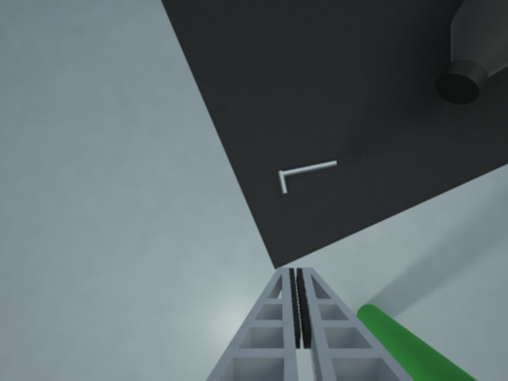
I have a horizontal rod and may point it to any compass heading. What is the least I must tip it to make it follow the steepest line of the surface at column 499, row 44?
28°
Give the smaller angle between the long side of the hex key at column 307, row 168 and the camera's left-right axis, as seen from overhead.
11°
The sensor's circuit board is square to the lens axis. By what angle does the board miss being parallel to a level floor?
11°
